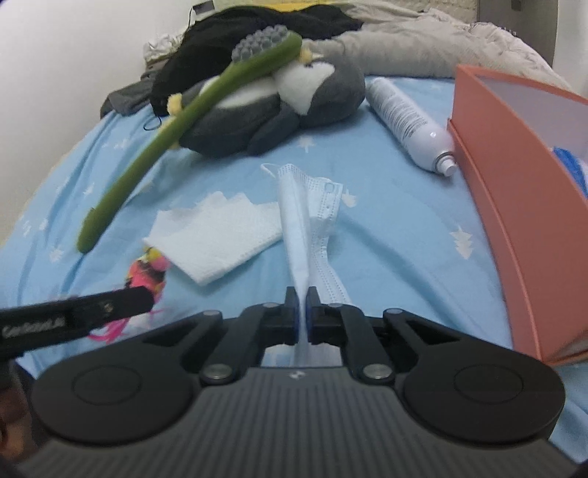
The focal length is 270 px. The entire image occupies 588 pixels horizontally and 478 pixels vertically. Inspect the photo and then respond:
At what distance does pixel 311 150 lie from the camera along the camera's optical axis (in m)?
0.36

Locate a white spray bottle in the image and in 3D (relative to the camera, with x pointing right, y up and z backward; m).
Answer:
(408, 124), at (0.138, 0.131, -0.310)

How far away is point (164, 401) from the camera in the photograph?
4.3 centimetres

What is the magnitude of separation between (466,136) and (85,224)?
20.12 inches

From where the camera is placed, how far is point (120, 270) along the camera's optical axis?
0.26 meters

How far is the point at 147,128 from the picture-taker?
1.771 ft

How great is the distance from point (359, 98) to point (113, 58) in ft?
5.68

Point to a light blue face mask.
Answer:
[307, 205]

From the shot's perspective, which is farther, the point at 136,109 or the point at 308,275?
the point at 136,109

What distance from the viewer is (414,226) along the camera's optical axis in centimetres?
25.2

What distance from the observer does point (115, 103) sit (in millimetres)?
743

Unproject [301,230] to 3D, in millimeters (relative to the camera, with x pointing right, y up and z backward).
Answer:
(1, -1, -159)

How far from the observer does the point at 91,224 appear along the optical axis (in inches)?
11.28

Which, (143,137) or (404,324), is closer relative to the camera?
(404,324)

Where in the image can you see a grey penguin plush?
[279,107]

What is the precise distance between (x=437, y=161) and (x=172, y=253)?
0.30 metres

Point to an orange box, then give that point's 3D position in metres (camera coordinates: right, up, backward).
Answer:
[515, 205], at (0.179, 0.018, -0.174)

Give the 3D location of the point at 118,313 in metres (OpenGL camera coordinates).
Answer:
(-0.107, -0.051, -0.130)

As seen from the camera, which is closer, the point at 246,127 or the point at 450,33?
the point at 246,127

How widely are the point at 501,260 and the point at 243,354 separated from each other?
234 mm

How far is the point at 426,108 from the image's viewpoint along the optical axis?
0.42m
